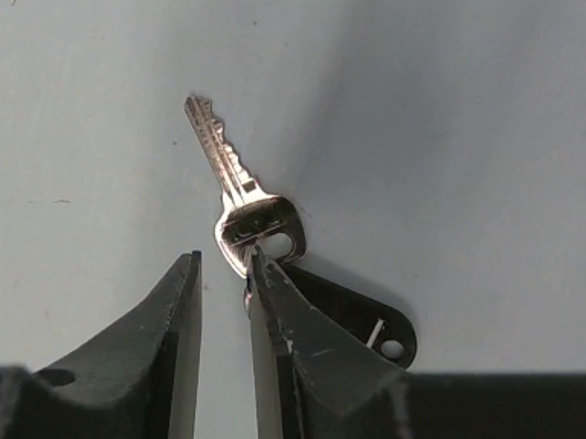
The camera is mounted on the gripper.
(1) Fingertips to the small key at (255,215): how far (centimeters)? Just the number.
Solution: 2.3
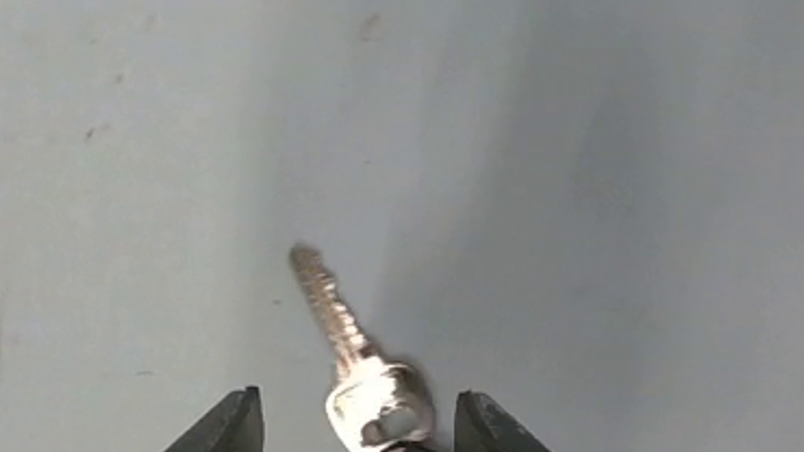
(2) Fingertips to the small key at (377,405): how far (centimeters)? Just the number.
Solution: 5.2
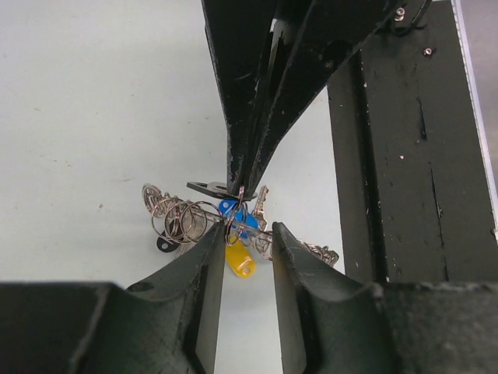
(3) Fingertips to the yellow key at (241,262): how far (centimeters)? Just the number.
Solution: 15.7
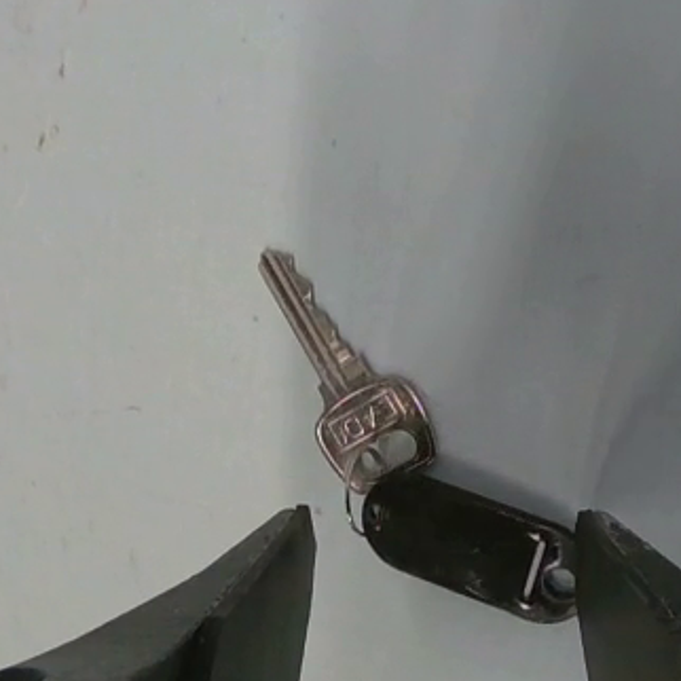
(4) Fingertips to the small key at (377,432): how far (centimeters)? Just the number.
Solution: 2.9
